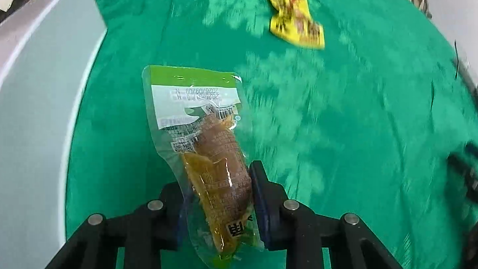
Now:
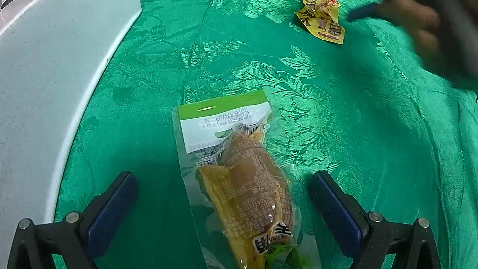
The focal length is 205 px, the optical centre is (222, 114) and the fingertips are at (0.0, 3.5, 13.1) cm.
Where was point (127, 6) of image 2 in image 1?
[92, 33]
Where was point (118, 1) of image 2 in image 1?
[82, 30]
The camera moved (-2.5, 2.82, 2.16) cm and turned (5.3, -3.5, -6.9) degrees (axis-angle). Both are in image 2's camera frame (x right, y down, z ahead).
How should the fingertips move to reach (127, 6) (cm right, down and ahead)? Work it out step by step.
Match in image 1: (92, 33)
Lens distortion: large, but it has little effect on this depth
With the camera's turn undone = (92, 33) rotated by (-5.3, 3.5, 6.9) degrees = (122, 43)
Disparity in y = 43 − 6 = 37 px
Pixels from centre = 43 − 114 = -71 px
Depth = (focal length × move down − pixels from centre × move ahead) ÷ disparity = (205 × 2.82 − (-71) × 2.16) ÷ 37 = (578.1 − (-153.36)) ÷ 37 = 731.46 ÷ 37 = 19.8 cm
Right of the camera ≈ -11.1 cm
Down from the camera ≈ -12.7 cm
Offset = (right, down, depth) − fingertips = (-11.1, -12.7, 19.8) − (0.0, 3.5, 13.1) = (-11.1, -16.2, 6.7) cm
Would the fingertips close on that exact spot? no
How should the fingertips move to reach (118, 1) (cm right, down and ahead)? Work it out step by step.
Match in image 1: (82, 30)
Lens distortion: large, but it has little effect on this depth
With the camera's turn undone = (82, 30) rotated by (-5.3, 3.5, 6.9) degrees = (113, 40)
Disparity in y = 40 − 1 = 39 px
Pixels from centre = 40 − 114 = -74 px
Depth = (focal length × move down − pixels from centre × move ahead) ÷ disparity = (205 × 2.82 − (-74) × 2.16) ÷ 39 = (578.1 − (-159.84)) ÷ 39 = 737.94 ÷ 39 = 18.9 cm
Right of the camera ≈ -12.1 cm
Down from the camera ≈ -13.2 cm
Offset = (right, down, depth) − fingertips = (-12.1, -13.2, 18.9) − (0.0, 3.5, 13.1) = (-12.1, -16.7, 5.8) cm
Would the fingertips close on that exact spot? no
